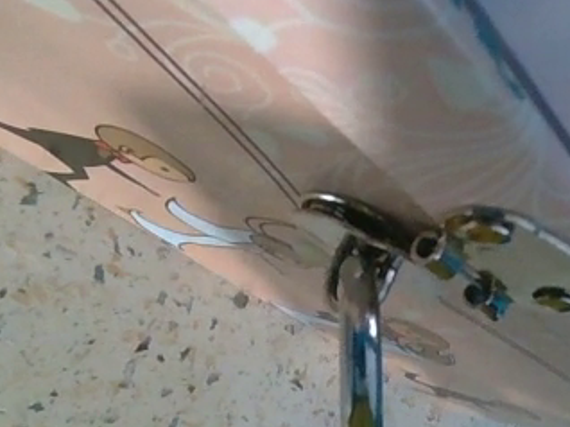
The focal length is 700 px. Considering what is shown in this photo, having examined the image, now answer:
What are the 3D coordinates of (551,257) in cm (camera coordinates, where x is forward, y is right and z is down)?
(6.6, 2.6, 0.4)

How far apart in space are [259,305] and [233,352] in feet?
0.036

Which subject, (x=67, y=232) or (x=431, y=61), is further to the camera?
(x=67, y=232)

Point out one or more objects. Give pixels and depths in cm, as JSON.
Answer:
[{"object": "hasp", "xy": [409, 244], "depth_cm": 7.2}]

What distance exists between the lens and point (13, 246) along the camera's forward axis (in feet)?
0.364

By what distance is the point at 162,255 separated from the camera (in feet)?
0.421

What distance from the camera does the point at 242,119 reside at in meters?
0.063

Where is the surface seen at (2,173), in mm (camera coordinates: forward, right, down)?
(110, -42, -6)

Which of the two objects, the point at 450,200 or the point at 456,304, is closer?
the point at 450,200

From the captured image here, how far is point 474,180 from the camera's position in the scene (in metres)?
0.058

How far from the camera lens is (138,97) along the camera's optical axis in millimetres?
68

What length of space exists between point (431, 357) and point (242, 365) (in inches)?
1.49

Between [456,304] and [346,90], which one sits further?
[456,304]

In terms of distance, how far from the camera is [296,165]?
0.220 feet

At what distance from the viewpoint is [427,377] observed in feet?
0.484

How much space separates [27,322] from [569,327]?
8.0 cm

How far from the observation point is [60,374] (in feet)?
0.378

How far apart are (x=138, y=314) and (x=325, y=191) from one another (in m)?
0.065
